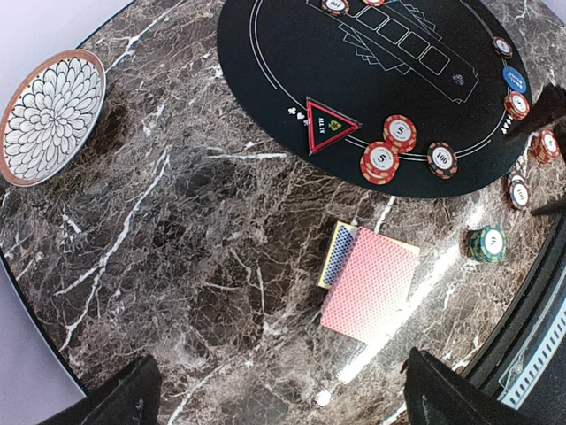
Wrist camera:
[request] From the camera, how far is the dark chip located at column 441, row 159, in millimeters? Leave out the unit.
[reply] 303
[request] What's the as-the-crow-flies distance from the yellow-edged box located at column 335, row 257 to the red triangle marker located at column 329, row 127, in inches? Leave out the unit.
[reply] 5.5
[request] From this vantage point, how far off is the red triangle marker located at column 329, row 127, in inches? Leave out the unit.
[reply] 12.6
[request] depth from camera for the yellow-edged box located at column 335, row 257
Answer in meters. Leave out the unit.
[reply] 0.282
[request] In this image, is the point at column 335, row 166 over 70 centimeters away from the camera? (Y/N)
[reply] N.
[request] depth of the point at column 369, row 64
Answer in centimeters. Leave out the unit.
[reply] 33.9
